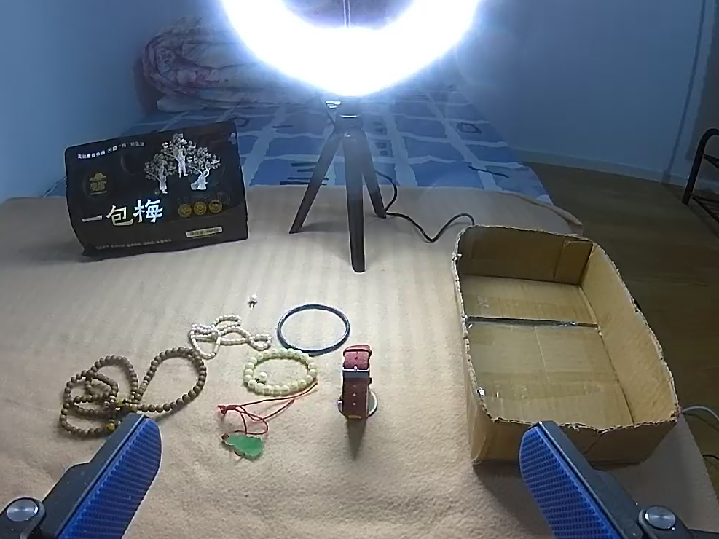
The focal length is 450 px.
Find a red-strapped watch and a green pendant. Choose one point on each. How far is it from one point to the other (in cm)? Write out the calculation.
Red-strapped watch: pixel (355, 373), depth: about 32.2 cm
Green pendant: pixel (245, 445), depth: about 32.7 cm
Offset across the image: about 10.2 cm
Depth offset = 32.7 - 32.2 = 0.5 cm
Straight-line distance = sqrt(offset across the image^2 + depth offset^2) = sqrt(10.2^2 + 0.5^2) = 10.2 cm
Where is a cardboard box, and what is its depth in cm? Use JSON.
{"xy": [557, 340], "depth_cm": 40.9}
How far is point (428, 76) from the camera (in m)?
1.59
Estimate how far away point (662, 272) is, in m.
1.10
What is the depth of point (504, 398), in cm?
35.3
